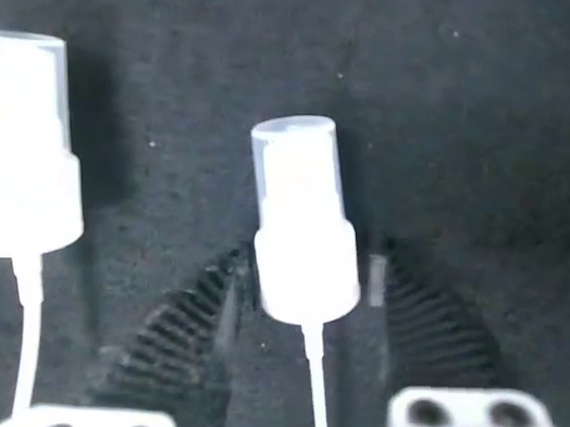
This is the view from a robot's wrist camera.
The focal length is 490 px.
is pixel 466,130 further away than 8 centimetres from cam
Yes
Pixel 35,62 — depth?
About 9.1 centimetres
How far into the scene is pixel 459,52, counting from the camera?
About 9.8 centimetres
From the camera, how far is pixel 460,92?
About 10.2 centimetres
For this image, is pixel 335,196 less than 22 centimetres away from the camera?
Yes
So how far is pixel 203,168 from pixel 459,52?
About 6.0 centimetres
